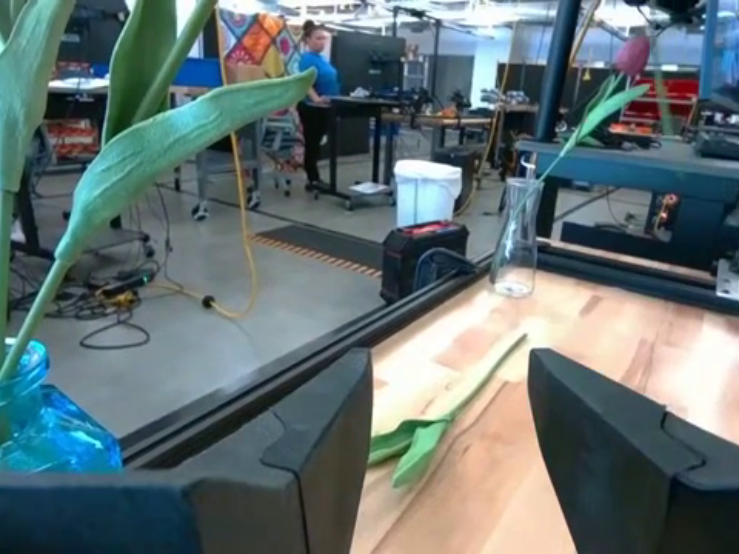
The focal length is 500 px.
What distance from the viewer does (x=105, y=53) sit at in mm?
2757

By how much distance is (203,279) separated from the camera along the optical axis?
2.874 m

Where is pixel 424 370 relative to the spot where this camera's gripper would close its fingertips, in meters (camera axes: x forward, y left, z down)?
(0.339, -0.031, 0.064)

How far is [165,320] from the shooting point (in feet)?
7.815

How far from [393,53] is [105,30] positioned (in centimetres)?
234.2

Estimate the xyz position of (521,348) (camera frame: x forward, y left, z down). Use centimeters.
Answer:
(49.1, -15.3, 7.2)

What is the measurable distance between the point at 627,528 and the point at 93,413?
195.2 cm

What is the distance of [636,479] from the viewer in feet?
0.207

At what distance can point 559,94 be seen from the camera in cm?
106.0

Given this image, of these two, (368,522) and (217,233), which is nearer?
(368,522)

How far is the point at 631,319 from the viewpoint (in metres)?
0.563

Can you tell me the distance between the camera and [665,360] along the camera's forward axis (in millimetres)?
475

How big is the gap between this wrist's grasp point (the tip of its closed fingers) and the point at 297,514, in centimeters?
5.7

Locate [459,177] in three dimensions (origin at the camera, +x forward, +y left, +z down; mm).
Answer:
(3165, -580, -635)

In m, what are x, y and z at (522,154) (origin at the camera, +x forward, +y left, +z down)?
(1.060, -0.333, -0.265)

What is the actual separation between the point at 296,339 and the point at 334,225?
1.913 m

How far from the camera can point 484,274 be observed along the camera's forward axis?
0.681 metres

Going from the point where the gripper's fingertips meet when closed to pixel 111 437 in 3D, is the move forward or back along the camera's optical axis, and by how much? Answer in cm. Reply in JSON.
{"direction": "forward", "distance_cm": 11.0}

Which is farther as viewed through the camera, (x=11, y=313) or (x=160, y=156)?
(x=11, y=313)

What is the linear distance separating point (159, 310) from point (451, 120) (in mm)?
3427

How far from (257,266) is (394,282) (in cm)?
99.0

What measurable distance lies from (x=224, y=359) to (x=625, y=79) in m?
1.858

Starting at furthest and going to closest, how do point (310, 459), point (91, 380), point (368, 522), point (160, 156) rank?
point (91, 380)
point (368, 522)
point (160, 156)
point (310, 459)

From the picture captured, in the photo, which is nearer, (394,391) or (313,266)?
(394,391)

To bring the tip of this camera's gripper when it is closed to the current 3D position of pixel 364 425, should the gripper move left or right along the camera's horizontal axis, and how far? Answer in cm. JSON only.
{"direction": "left", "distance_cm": 2.0}

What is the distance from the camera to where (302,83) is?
144 mm

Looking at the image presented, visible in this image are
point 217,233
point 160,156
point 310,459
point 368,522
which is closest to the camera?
point 310,459
